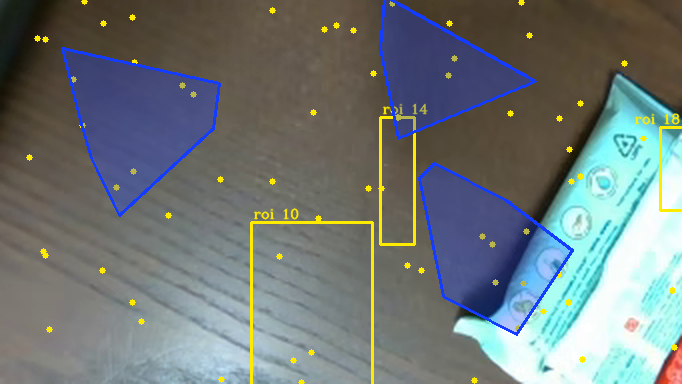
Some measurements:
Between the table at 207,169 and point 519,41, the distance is 5.3 inches.
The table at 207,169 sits 10.6 inches from the camera.
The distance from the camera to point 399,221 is 10.5 inches.
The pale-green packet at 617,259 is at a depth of 9.3 inches.
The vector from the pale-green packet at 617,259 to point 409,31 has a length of 4.8 inches.
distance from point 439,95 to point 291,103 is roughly 2.3 inches
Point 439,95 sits 10.3 inches from the camera.
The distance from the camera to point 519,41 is 10.2 inches.
